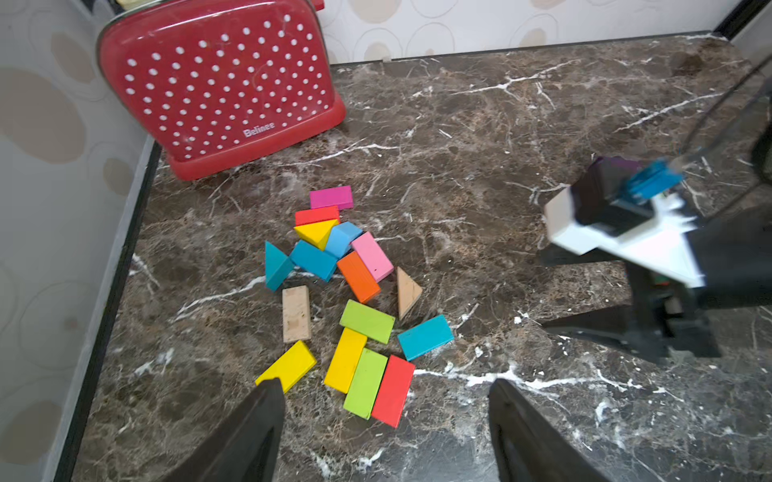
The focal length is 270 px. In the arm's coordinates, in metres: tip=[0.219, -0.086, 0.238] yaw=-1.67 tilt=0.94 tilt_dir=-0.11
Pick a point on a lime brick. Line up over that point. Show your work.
Lime brick: at (365, 383)
Where the gripper would land: (381, 388)
Error right in the image ≈ -0.019 m
Error up in the image ≈ 0.005 m
Image right, in the arm's axes = (cos(yaw), sin(yaw)) = (cos(-1.67), sin(-1.67)) = (-0.099, -0.995)
Image up, in the arm's axes = (-sin(yaw), cos(yaw)) = (0.995, -0.099)
Move = error right × image right + error up × image up = -0.019 × (-0.099, -0.995) + 0.005 × (0.995, -0.099) = (0.007, 0.018) m
Target = tip + move = (0.219, -0.086) + (0.007, 0.018) = (0.226, -0.068) m
Distance to move = √(0.007² + 0.018²) = 0.019 m
Lined up already (within 0.02 m)? 0.019 < 0.02, so yes
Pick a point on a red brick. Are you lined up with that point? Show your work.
Red brick: at (393, 390)
Where the gripper would land: (381, 388)
Error right in the image ≈ 0.012 m
Error up in the image ≈ -0.002 m
Image right, in the arm's axes = (cos(yaw), sin(yaw)) = (cos(-1.67), sin(-1.67)) = (-0.099, -0.995)
Image up, in the arm's axes = (-sin(yaw), cos(yaw)) = (0.995, -0.099)
Move = error right × image right + error up × image up = 0.012 × (-0.099, -0.995) + (-0.002) × (0.995, -0.099) = (-0.003, -0.012) m
Target = tip + move = (0.219, -0.086) + (-0.003, -0.012) = (0.216, -0.098) m
Distance to move = √((-0.003)² + (-0.012)²) = 0.012 m
Lined up (within 0.02 m)? 0.012 < 0.02, so yes
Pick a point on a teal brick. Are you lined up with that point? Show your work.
Teal brick: at (424, 337)
Where the gripper would land: (381, 388)
Error right in the image ≈ 0.049 m
Error up in the image ≈ 0.049 m
Image right, in the arm's axes = (cos(yaw), sin(yaw)) = (cos(-1.67), sin(-1.67)) = (-0.099, -0.995)
Image up, in the arm's axes = (-sin(yaw), cos(yaw)) = (0.995, -0.099)
Move = error right × image right + error up × image up = 0.049 × (-0.099, -0.995) + 0.049 × (0.995, -0.099) = (0.044, -0.054) m
Target = tip + move = (0.219, -0.086) + (0.044, -0.054) = (0.263, -0.140) m
Distance to move = √(0.044² + (-0.054)²) = 0.070 m
Lined up (within 0.02 m)? 0.070 ≥ 0.02, so no
